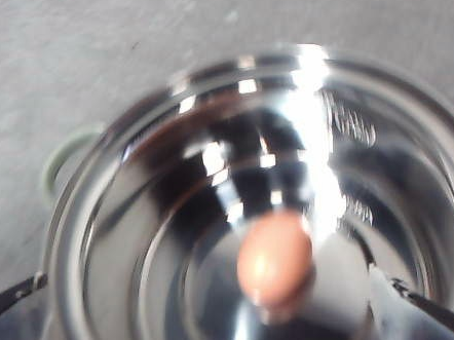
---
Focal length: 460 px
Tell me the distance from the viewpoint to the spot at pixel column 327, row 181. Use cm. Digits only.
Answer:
32.3
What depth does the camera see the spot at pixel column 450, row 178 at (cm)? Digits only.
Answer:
23.9
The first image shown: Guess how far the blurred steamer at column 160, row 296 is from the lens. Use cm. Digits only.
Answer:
32.0
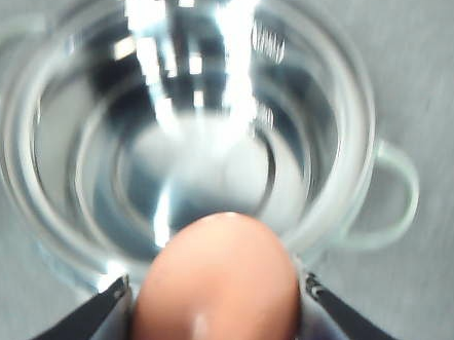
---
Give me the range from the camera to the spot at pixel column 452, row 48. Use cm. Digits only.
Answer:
47.3
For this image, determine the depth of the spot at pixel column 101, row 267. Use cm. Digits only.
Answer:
25.6
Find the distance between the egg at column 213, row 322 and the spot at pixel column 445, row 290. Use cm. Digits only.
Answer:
34.3
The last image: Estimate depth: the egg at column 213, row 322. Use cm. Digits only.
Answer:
10.1
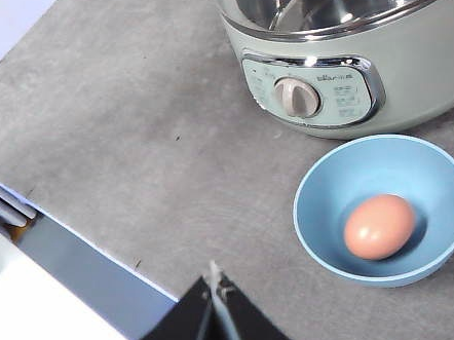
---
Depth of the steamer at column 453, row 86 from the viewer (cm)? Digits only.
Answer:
37.1
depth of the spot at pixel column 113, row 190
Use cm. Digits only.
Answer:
53.3
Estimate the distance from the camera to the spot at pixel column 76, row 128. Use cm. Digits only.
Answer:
63.0
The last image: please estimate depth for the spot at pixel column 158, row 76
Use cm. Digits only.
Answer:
62.2
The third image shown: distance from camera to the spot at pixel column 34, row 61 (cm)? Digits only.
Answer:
78.5
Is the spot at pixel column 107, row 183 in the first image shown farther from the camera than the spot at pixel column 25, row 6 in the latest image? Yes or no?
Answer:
No
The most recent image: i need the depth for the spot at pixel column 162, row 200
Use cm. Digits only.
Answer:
49.5
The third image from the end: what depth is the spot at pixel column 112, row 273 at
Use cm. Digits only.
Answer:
28.1
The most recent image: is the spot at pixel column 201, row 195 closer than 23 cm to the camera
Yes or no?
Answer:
No
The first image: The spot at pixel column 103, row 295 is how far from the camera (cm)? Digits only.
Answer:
26.7
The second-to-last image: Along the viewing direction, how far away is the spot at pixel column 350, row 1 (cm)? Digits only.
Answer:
49.8
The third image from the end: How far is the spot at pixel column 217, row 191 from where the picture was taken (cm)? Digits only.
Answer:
33.7
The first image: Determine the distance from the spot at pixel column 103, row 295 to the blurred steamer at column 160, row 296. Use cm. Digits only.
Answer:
6.1
